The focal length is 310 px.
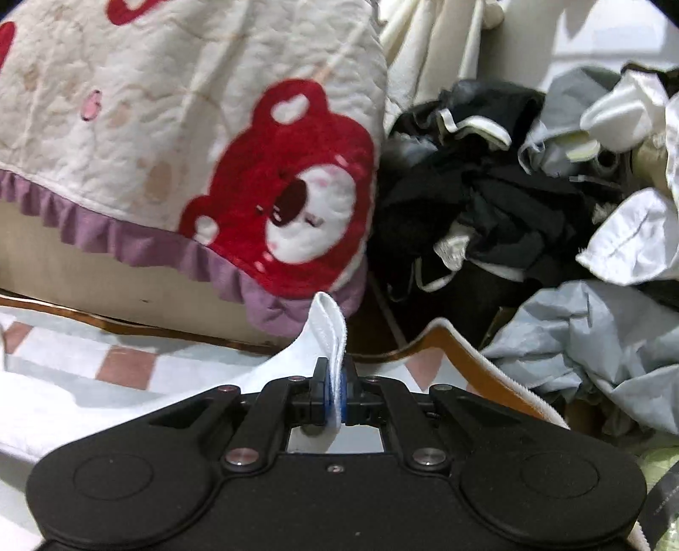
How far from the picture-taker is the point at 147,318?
1.229ft

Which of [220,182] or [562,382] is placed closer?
[562,382]

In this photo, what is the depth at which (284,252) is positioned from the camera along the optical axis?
311mm

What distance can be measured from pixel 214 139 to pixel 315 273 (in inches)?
7.00

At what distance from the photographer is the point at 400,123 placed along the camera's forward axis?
44.1 cm

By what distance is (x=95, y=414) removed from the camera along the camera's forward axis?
9.21 inches

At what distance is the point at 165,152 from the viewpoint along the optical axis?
26.8 cm

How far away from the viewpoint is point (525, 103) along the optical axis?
0.287m

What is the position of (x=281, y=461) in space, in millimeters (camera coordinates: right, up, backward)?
(-10, -34, -57)

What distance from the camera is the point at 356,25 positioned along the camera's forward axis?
254 mm

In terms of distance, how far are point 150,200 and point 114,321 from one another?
7.59 inches

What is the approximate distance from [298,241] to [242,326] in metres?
0.161

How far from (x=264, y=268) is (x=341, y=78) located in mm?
217

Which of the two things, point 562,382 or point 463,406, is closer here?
point 463,406

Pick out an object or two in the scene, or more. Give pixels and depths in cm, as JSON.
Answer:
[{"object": "cream towel", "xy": [170, 106], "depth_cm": 25.0}, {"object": "box", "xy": [85, 271], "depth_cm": 32.7}]

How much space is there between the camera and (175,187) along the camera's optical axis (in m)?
0.290

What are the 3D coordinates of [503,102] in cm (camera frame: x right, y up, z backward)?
(21.5, 24.1, -30.2)

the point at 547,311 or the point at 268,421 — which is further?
the point at 547,311
